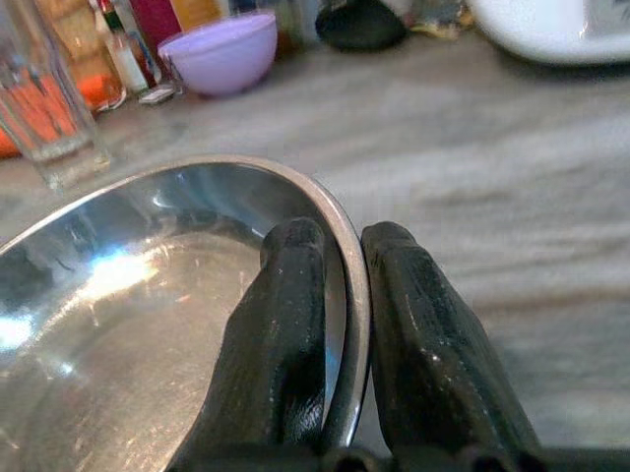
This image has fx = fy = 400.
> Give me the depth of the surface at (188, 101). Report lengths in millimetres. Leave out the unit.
459
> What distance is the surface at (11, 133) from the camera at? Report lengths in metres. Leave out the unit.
0.314
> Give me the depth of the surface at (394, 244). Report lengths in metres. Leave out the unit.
0.085
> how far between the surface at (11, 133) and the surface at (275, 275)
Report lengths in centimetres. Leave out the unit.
34.5
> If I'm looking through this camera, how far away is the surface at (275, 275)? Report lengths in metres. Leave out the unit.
0.073
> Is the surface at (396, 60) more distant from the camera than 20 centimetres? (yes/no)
yes
